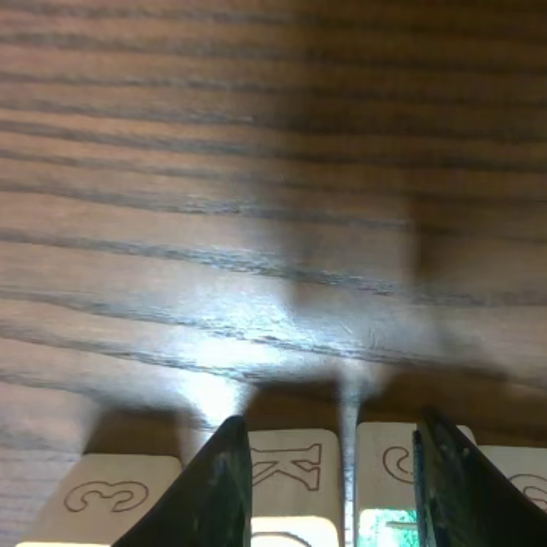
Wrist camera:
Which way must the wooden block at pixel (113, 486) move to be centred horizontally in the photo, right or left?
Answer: right
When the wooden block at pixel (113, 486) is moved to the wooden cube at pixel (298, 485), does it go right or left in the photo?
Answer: right
